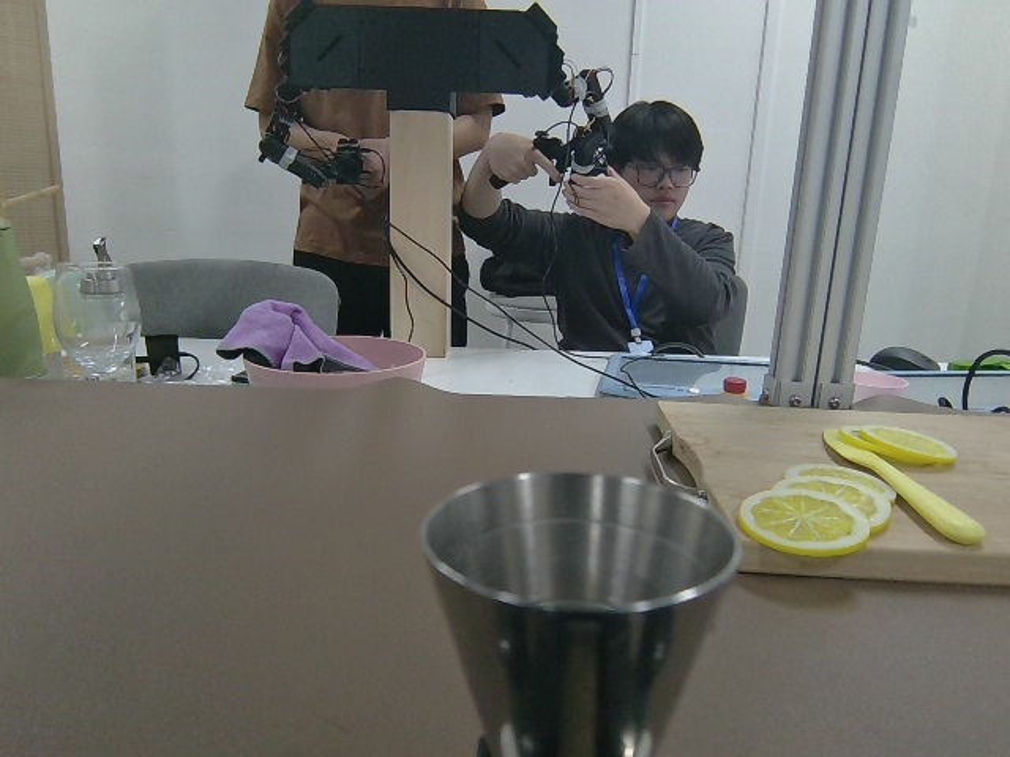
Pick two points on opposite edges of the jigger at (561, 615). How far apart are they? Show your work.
Physical size ≈ 4.1 cm
Edge pixels: (445, 615), (710, 615)
Apparent size = 710 - 445 = 265 px
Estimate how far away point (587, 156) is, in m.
1.24
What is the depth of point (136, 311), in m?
0.73
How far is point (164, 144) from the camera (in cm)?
233.5
